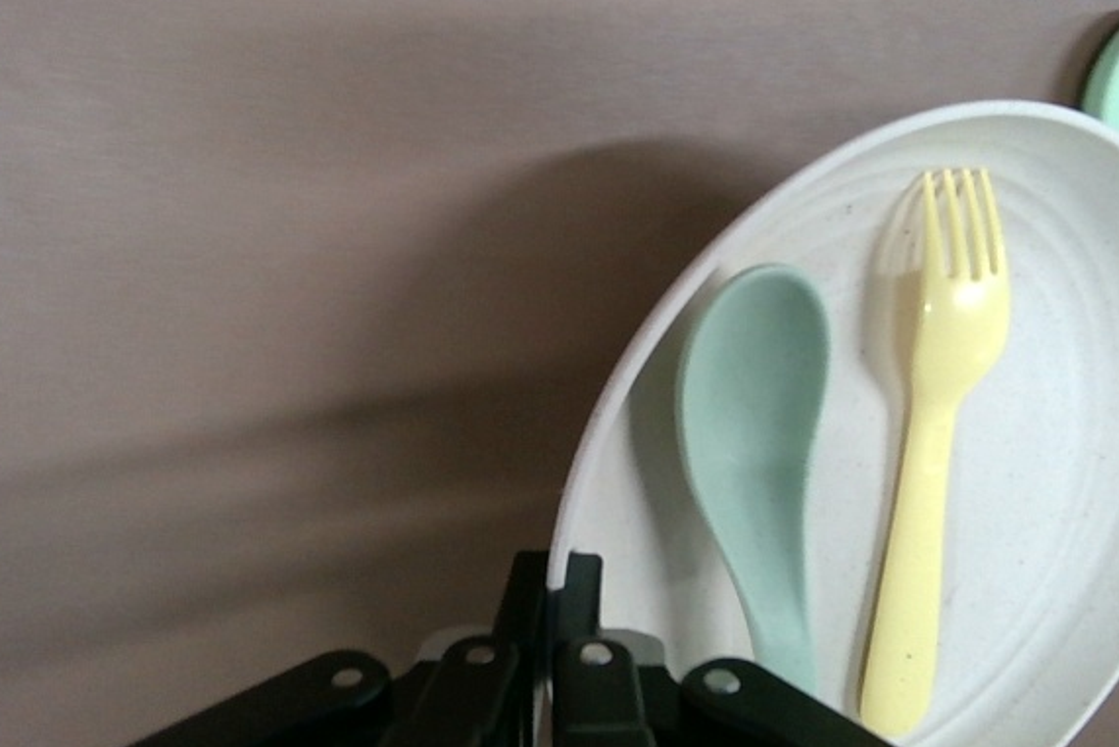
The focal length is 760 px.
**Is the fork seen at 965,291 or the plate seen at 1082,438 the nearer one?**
fork

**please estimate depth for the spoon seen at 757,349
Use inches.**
6.4

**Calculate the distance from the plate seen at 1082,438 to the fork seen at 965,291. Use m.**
0.080

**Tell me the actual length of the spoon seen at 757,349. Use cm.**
7.5

